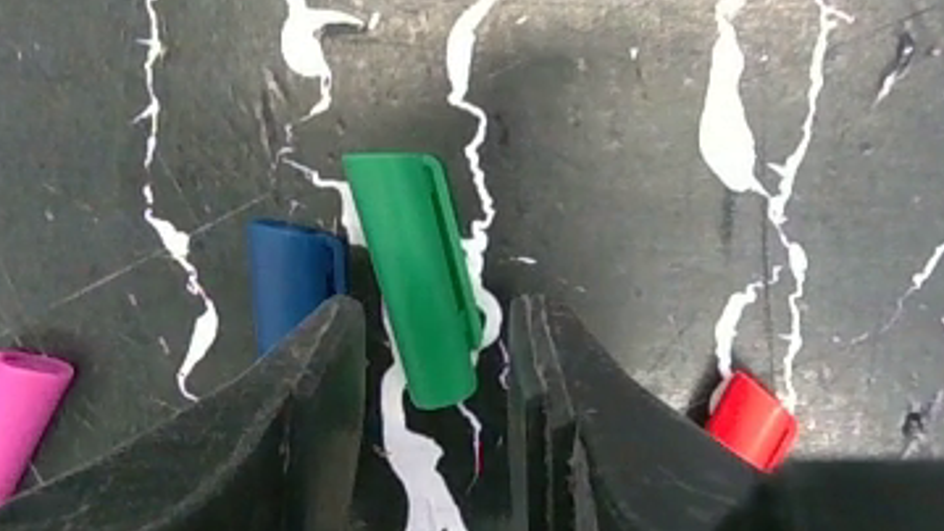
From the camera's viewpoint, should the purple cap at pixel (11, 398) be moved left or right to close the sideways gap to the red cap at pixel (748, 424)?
Right.
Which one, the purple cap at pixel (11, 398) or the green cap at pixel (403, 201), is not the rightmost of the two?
The purple cap.
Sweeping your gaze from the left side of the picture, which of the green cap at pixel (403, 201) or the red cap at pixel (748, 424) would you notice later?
The red cap.
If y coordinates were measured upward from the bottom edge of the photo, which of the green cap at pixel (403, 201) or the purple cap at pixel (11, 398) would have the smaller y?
The purple cap.
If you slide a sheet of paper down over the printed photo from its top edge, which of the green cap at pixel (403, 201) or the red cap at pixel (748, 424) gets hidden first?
The green cap.
